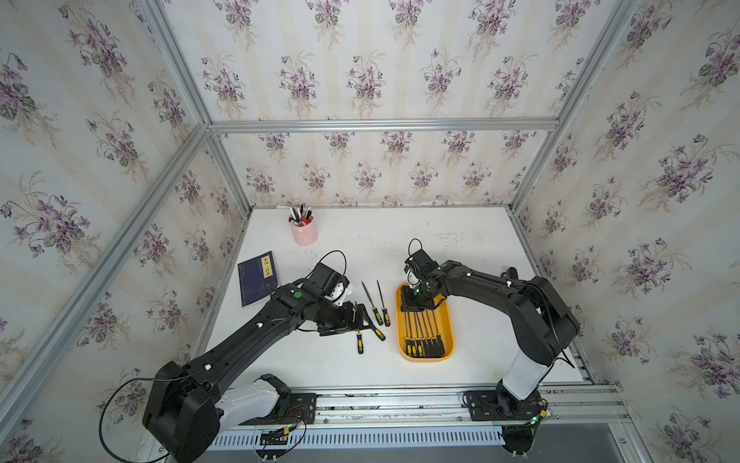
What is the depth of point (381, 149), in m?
1.06
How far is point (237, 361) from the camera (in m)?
0.45
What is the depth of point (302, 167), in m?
1.12
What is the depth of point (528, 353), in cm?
50.9
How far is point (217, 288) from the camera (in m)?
1.03
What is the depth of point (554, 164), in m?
1.03
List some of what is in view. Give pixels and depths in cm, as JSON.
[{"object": "pens in cup", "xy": [299, 217], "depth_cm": 106.8}, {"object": "pink pen cup", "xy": [306, 235], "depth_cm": 103.5}, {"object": "dark blue notebook", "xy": [257, 274], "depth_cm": 100.3}]
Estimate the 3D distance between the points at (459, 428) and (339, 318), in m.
0.43
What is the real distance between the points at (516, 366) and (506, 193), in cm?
83.9
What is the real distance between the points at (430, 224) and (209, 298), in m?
0.88
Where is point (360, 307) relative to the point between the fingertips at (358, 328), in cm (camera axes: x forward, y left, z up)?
-6.6, -1.0, 7.5
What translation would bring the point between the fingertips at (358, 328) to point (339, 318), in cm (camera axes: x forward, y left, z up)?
-8.0, 4.1, 5.3
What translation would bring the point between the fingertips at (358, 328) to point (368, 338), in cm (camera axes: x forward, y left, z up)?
10.3, -2.6, -6.6
